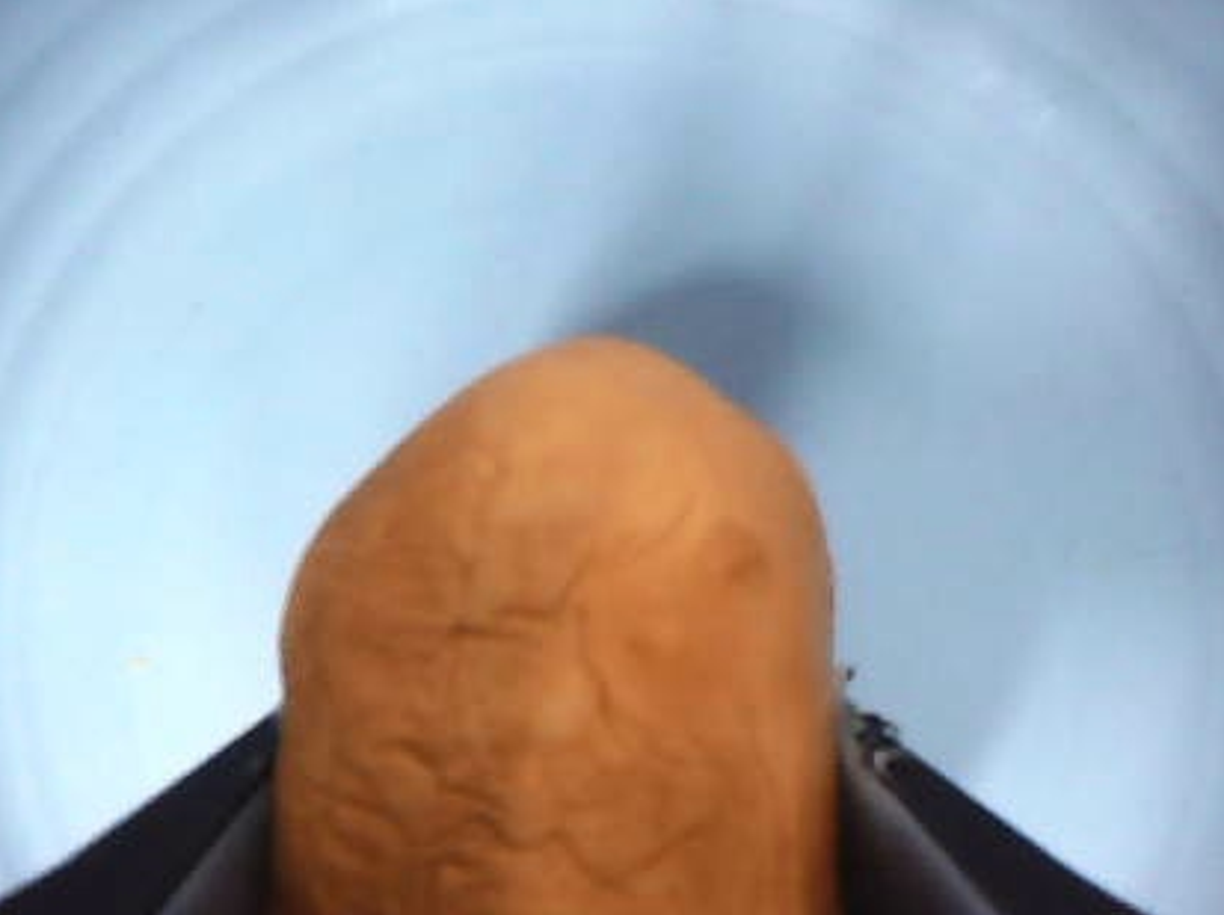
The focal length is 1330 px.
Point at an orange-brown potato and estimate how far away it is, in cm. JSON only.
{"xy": [558, 780], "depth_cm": 9.1}
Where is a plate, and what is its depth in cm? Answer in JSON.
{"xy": [822, 90], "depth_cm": 15.5}
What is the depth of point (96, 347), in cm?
16.6
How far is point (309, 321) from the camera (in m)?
0.165
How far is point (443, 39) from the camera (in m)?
0.157
